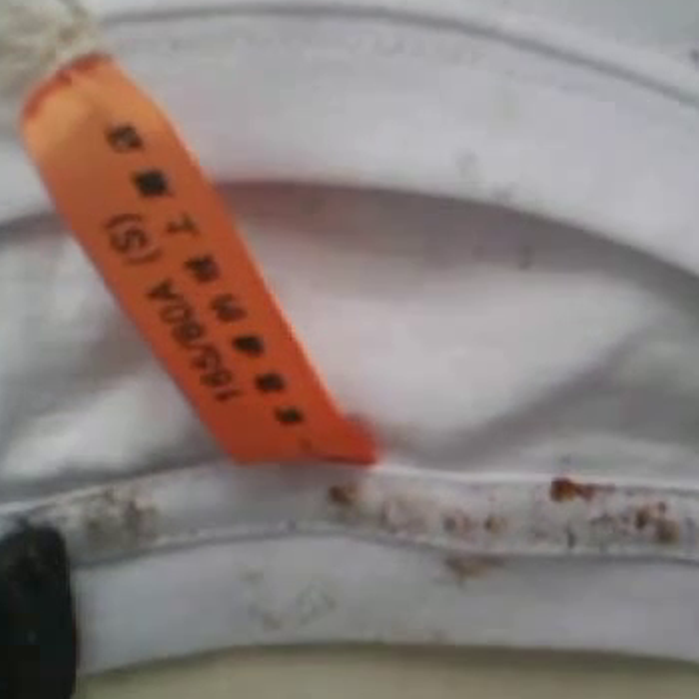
If the tag at (186, 270) were knocked directly away from the ribbed collar at (476, 580), would it slide toward the left or right edge of the picture?
Answer: left
Supposing the image were spun a quarter turn twice, would the ribbed collar at (476, 580) lie to the right or left of the tag at (186, 270)?
Answer: left
Ranking the objects by how close they appear to the image's bottom edge, closest first, does the ribbed collar at (476, 580) rank above the tag at (186, 270)?
Answer: yes
